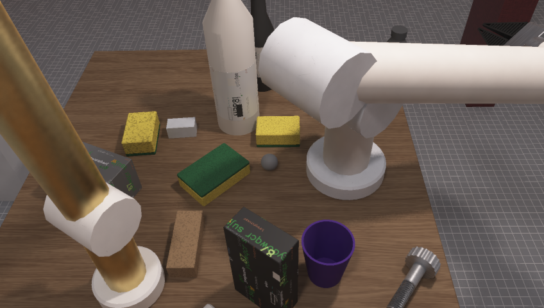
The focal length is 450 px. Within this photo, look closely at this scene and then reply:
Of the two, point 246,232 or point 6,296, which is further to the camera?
point 6,296

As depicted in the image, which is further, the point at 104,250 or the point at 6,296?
the point at 6,296

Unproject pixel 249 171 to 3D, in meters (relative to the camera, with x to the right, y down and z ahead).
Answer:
(-0.042, 0.033, 0.830)

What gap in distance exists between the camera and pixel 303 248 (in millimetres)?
622

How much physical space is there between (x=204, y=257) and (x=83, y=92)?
1.793ft

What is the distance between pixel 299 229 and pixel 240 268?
6.61 inches

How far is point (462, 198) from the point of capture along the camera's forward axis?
1.670 metres

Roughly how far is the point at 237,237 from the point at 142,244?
25.6 cm

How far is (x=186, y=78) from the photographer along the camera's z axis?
1052 mm

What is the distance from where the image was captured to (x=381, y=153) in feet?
2.673

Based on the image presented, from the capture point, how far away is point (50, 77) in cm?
229.7

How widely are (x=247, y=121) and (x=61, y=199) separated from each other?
0.463m

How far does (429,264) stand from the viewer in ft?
2.121

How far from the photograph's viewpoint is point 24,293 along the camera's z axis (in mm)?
680

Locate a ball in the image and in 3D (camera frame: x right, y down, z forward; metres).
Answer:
(269, 162), at (-0.005, 0.015, 0.818)

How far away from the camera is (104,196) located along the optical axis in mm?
518

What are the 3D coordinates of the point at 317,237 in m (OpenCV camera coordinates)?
(0.069, 0.125, 0.670)

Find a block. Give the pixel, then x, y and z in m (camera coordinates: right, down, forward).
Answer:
(181, 128), at (-0.180, -0.052, 0.891)

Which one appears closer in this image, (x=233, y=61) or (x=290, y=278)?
(x=290, y=278)

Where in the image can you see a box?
[262,260]
